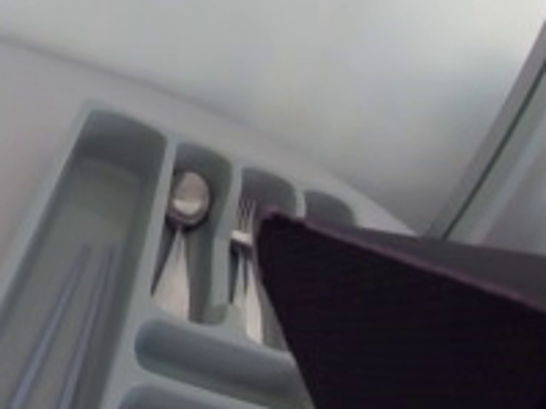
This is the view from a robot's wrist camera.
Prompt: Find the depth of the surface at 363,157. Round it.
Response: Approximately 97 cm.

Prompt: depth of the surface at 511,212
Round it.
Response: Looks like 114 cm.

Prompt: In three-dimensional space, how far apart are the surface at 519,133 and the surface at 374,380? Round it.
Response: Just about 71 cm.

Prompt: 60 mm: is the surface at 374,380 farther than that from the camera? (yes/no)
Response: yes

